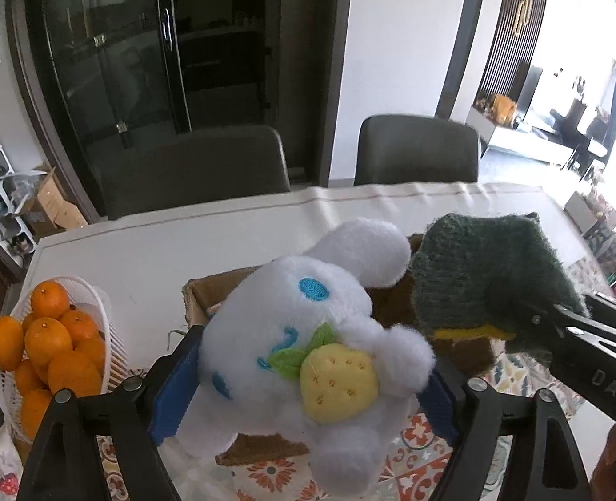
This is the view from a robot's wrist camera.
[request] What is the distance between the camera and the spot at (242,55)? A rough figure will do.
[reply] About 2285 millimeters from the camera.
[request] Is distance camera to the spot at (312,414) smaller than 60 millimeters? Return a boolean.
[reply] false
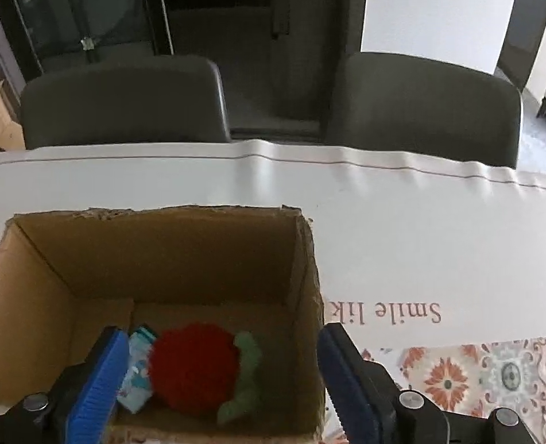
[request] What is the distance between the camera and the spot at (13,11)? A rough figure will do.
[reply] About 1012 millimeters from the camera.
[request] Is distance camera to the spot at (265,201) smaller than 1000 millimeters? Return a boolean.
[reply] true
